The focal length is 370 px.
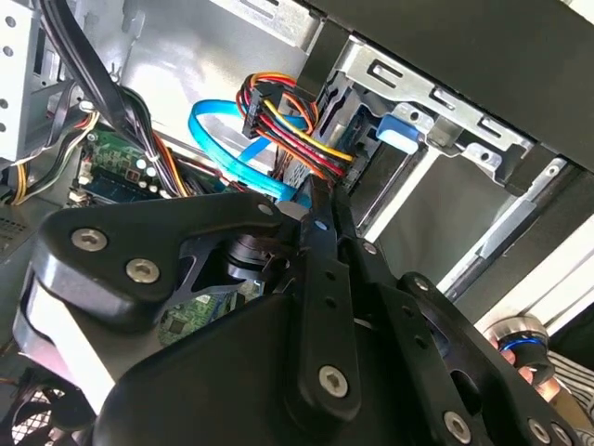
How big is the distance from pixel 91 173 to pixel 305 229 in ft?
0.822

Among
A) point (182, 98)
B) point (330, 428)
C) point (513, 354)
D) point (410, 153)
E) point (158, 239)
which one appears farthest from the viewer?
point (513, 354)

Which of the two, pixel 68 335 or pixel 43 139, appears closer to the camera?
pixel 68 335

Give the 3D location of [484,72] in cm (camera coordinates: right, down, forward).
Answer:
(6.3, -4.9, 12.0)

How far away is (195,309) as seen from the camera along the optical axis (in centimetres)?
39.3

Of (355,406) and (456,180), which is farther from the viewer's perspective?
(456,180)

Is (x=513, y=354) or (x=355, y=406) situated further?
(x=513, y=354)

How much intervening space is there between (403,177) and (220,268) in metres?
0.094

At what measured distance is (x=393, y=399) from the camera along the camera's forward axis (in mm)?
76

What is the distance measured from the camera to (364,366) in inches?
3.21

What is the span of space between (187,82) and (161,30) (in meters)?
0.040

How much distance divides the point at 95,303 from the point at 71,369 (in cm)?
1.5

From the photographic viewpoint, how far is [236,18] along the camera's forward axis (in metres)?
0.266

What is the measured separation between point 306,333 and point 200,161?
0.219 meters

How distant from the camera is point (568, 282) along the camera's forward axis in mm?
392

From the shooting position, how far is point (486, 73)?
12.0cm

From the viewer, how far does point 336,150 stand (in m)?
0.159

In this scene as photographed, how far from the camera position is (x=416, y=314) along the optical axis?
96 millimetres

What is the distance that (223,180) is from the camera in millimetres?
269

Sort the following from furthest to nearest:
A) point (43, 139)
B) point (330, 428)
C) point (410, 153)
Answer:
point (43, 139) > point (410, 153) > point (330, 428)

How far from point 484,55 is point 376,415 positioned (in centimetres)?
11.2

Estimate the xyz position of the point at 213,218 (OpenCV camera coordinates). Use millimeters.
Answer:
(-23, 0, 101)

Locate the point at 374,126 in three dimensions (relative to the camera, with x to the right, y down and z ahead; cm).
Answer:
(3.2, -3.8, 15.0)
